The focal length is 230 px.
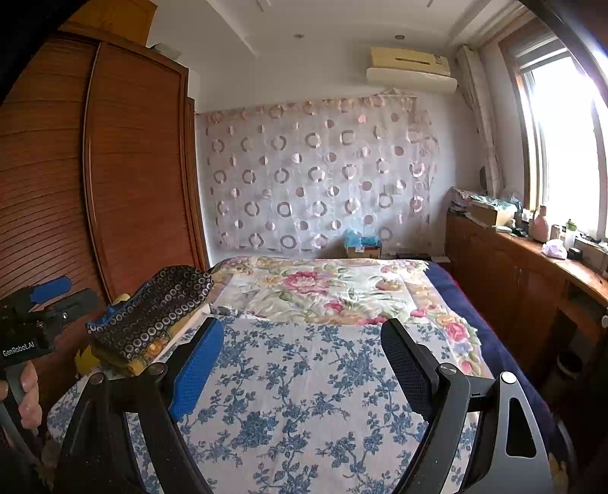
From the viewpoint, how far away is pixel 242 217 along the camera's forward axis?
229.1 centimetres

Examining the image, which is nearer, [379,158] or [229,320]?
[229,320]

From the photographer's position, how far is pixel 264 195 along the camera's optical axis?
7.177 feet

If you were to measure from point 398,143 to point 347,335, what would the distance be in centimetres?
196.5

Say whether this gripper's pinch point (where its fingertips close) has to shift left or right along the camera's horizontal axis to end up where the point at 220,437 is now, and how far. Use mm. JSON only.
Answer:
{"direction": "left", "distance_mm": 115}

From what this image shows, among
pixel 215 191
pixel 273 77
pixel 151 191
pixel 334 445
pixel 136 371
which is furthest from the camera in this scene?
pixel 215 191

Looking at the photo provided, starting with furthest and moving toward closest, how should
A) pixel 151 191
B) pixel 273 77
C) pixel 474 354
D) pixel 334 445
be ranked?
pixel 273 77
pixel 151 191
pixel 474 354
pixel 334 445

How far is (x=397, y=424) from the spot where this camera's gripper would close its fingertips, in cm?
26.0

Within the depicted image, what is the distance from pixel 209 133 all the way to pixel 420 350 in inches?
101.07

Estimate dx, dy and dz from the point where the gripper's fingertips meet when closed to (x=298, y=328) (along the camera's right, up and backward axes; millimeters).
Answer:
(-13, -110, -362)

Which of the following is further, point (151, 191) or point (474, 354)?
point (151, 191)

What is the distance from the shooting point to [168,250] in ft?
3.819

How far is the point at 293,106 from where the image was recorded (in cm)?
186.3

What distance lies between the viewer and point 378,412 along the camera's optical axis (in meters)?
0.276

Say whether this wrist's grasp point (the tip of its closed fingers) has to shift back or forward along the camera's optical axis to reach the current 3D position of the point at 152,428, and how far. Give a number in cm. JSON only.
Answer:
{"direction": "back", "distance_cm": 8.2}

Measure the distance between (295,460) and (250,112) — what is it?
8.000 feet

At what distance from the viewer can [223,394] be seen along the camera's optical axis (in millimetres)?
321

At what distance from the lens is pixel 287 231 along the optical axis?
227.1 cm

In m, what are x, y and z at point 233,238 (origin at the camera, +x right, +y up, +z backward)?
(-0.729, 0.209, -2.380)

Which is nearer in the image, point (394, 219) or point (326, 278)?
point (326, 278)

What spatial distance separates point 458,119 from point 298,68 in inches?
62.86

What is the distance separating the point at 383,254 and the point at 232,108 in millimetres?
2042

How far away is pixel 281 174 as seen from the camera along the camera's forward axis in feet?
6.880

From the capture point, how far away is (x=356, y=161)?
6.421ft

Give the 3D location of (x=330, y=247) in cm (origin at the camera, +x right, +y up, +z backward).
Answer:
(25.1, 10.9, -225.4)

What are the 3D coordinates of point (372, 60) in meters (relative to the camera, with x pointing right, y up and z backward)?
(0.584, 1.691, -1.423)

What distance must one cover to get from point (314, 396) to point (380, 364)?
131 millimetres
